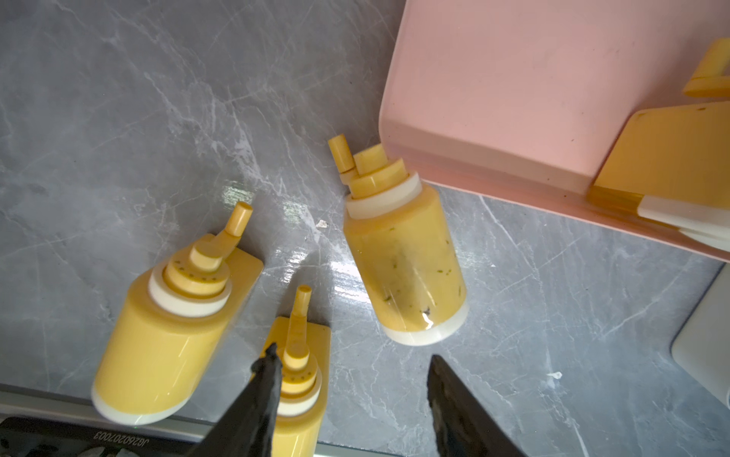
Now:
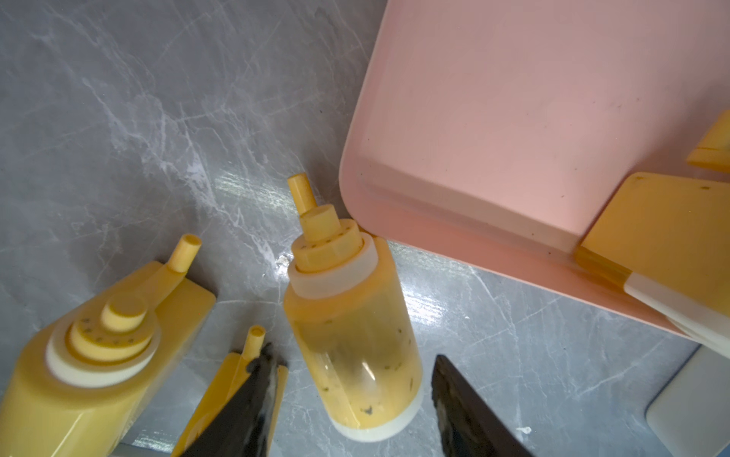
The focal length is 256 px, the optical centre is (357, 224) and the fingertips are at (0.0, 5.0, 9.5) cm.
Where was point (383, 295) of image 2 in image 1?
[431, 211]
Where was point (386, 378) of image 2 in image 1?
[439, 282]
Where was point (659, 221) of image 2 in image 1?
[664, 146]
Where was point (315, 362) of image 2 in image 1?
[375, 276]
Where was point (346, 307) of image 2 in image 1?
[403, 218]
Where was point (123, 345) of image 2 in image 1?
[209, 281]
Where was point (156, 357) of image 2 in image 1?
[230, 300]
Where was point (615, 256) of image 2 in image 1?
[626, 186]
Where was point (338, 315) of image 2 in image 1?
[398, 225]
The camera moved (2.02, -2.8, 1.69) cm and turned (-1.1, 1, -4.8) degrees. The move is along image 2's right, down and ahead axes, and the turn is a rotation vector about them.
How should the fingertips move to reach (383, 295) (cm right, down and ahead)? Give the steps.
Same point in image 1: (431, 211)
Lens distortion: small
Corrected for the turn = (431, 211) rotated by (1.1, -1, 4.8) degrees = (427, 212)
Disparity in y = 212 - 295 = -83 px
Pixels from centre = 212 - 224 = -12 px
Depth = (focal length * move down - pixels from centre * move ahead) / disparity = (256 * (-2.8) - (-12) * 1.69) / (-83) = (-716.8 - (-20.28)) / (-83) = -696.52 / (-83) = 8.4 cm
Right of the camera = (x - centre x) * depth / focal length = (383 - 357) * 8.4 / 256 = 0.9 cm
Down from the camera = (y - centre y) * depth / focal length = (295 - 224) * 8.4 / 256 = 2.3 cm
Offset = (right, down, depth) - fingertips = (0.9, 2.3, 8.4) - (0.0, 5.0, 9.5) = (0.9, -2.7, -1.1) cm
Between the fingers? no
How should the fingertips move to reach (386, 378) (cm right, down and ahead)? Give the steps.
Same point in image 1: (439, 282)
Lens distortion: small
Corrected for the turn = (439, 282) rotated by (1.1, -1, 4.8) degrees = (429, 283)
Disparity in y = 283 - 378 = -95 px
Pixels from centre = 283 - 224 = 59 px
Depth = (focal length * move down - pixels from centre * move ahead) / disparity = (256 * (-2.8) - 59 * 1.69) / (-95) = (-716.8 - 99.71) / (-95) = -816.51 / (-95) = 8.6 cm
Right of the camera: about 1.0 cm
Down from the camera: about 4.8 cm
Offset = (right, down, depth) - fingertips = (1.0, 4.8, 8.6) - (0.0, 5.0, 9.5) = (1.0, -0.2, -0.9) cm
Between the fingers? yes
